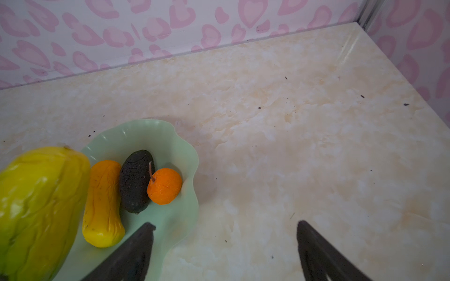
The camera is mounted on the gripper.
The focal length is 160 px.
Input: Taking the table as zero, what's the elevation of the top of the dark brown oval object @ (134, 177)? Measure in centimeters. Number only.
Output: 5.1
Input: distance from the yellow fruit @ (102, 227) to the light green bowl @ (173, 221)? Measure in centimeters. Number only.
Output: 9.1
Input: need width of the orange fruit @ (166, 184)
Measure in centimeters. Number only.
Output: 4.4
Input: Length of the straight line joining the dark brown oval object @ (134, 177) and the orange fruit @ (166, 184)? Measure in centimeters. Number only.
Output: 5.0
